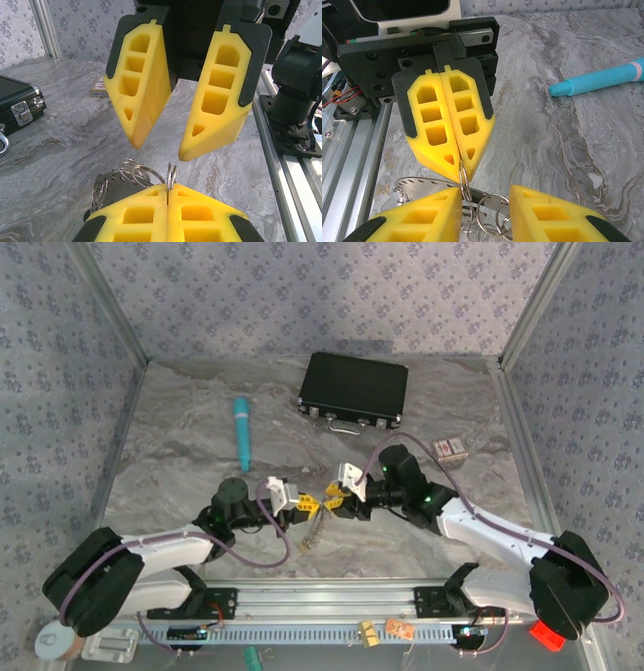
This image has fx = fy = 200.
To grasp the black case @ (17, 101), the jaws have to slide left.
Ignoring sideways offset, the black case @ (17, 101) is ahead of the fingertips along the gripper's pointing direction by 247 millimetres.
